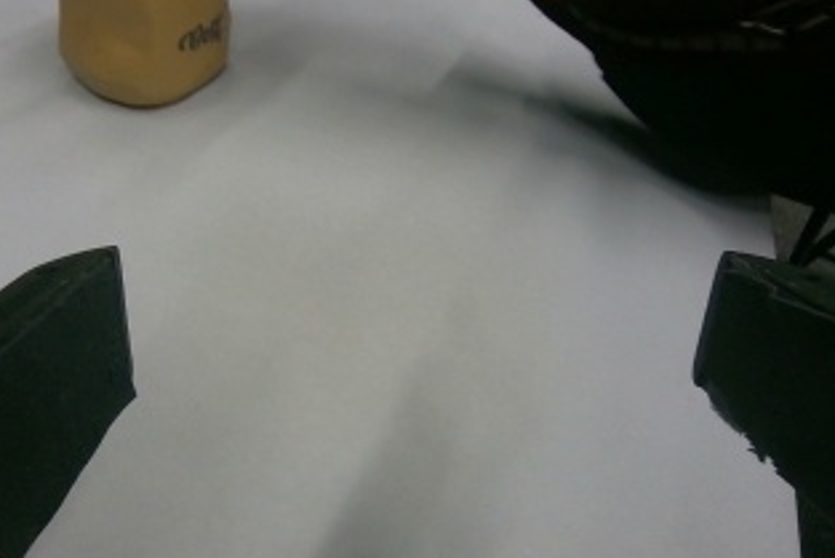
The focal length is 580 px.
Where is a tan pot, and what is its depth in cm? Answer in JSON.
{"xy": [142, 1], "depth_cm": 24.5}
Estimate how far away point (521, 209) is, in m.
0.274
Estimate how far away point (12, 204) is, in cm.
22.7
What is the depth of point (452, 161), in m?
0.292
